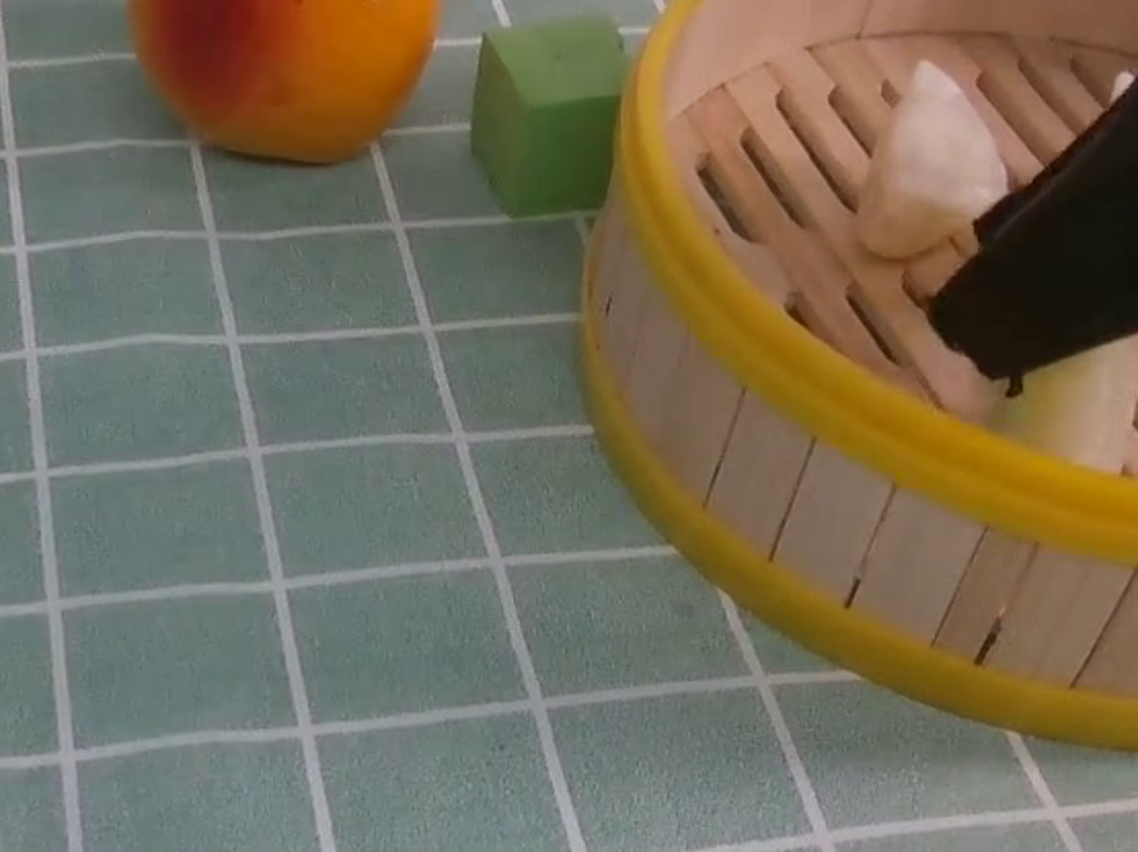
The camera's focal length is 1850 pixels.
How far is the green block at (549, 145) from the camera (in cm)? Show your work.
Physical span: about 4.8 cm
Edge pixels: (549, 21), (549, 214)
Span in the image = 214 - 21 = 193 px
Depth = focal length * physical span / span in the image = 1850 * 4.8 / 193 = 46.0 cm
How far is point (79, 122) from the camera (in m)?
0.51
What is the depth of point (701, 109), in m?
0.45
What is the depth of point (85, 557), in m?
0.41
